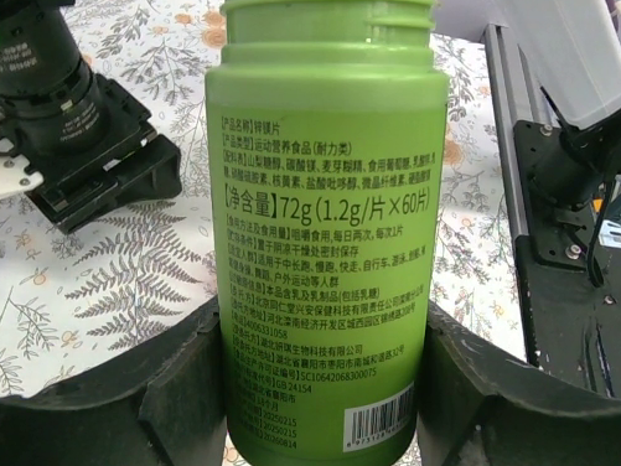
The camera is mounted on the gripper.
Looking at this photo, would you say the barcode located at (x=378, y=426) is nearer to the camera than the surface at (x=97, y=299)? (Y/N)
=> Y
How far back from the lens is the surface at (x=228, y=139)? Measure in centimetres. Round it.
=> The surface at (x=228, y=139) sits about 9 cm away.
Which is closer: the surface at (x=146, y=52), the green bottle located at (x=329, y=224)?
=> The green bottle located at (x=329, y=224) is nearer the lens.
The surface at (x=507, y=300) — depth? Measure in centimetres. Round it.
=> The surface at (x=507, y=300) sits about 43 cm away.
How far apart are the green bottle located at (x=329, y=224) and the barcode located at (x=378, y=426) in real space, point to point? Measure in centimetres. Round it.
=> Around 5 cm, point to point.
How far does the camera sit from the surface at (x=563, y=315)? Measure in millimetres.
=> 422 mm from the camera.
